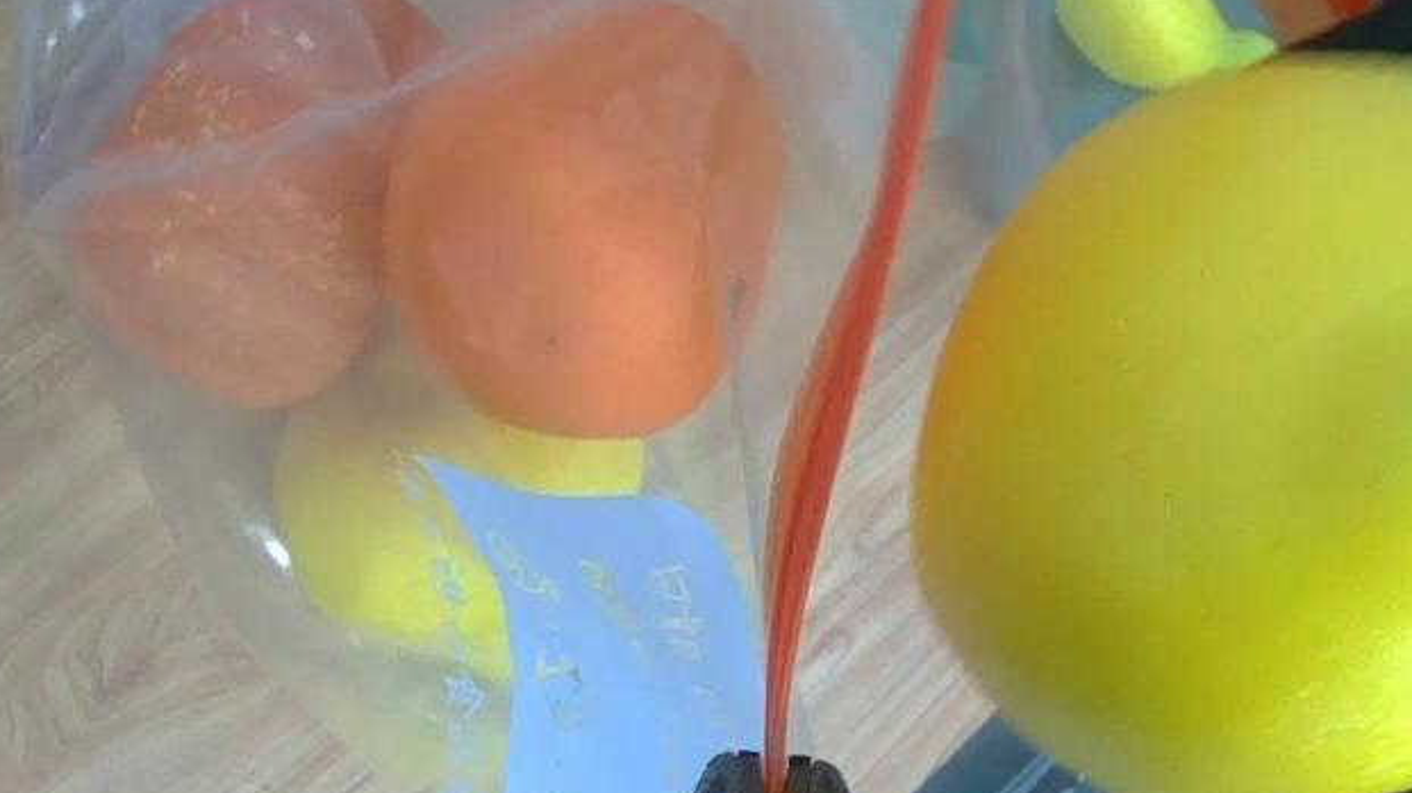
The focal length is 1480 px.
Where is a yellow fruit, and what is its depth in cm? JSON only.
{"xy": [1335, 451], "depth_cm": 10.0}
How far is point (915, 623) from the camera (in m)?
0.421
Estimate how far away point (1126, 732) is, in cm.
11.2
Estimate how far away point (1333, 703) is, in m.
0.105
